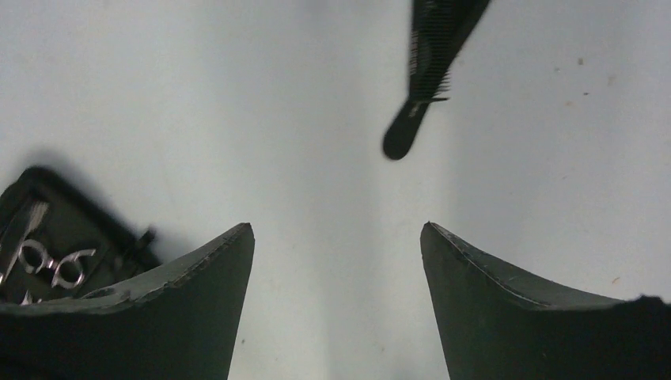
the black plastic comb located at <434, 47> along-axis offset from fingertips	15.0 cm
required lateral move for the black plastic comb located at <434, 47>	Right
